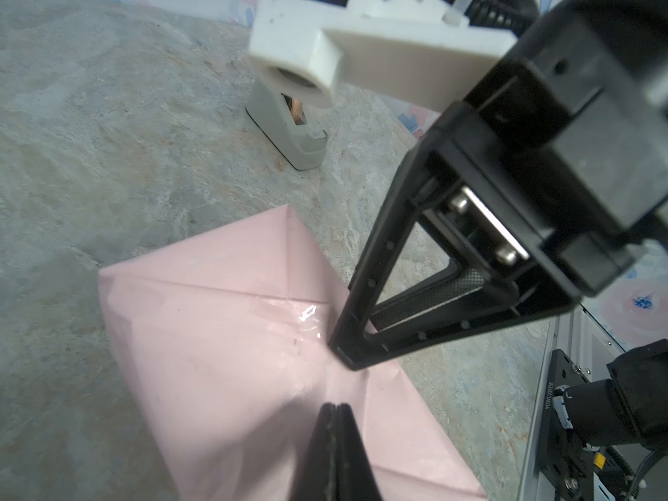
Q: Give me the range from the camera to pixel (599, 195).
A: 0.067 m
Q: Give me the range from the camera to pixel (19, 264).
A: 0.188 m
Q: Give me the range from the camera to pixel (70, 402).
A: 0.165 m
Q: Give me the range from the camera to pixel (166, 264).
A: 0.096 m
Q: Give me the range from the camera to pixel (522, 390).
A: 0.355 m
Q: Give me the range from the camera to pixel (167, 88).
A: 0.338 m
